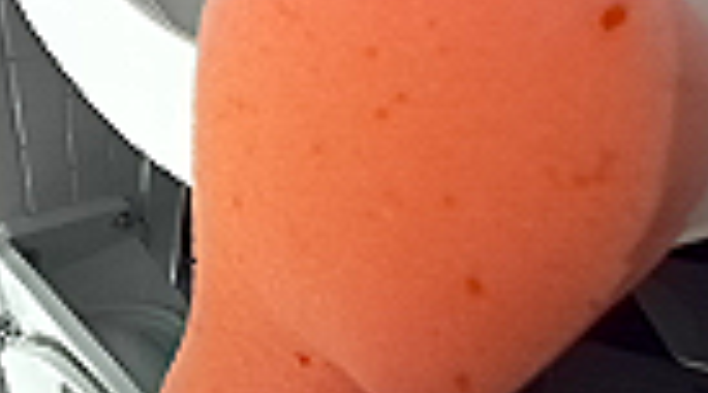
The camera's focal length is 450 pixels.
The 3D distance between the surface at column 69, row 106 and the surface at column 54, row 74 comes to 69 mm.
The distance from the camera to the surface at column 54, row 74 comes out to 702 mm.
distance from the surface at column 105, row 131 to the surface at column 64, row 240 is roughly 239 mm
Compared with the surface at column 69, row 106, the surface at column 121, row 250 is farther from the lens by 245 mm.
The surface at column 105, row 131 lies at roughly 846 mm from the camera.
Seen from the camera, the surface at column 69, row 204 lies at a depth of 872 mm.
In camera coordinates, the surface at column 64, row 240 has a depth of 874 mm.
Going straight from the surface at column 121, row 250 to the surface at column 69, row 204 covers 174 mm.
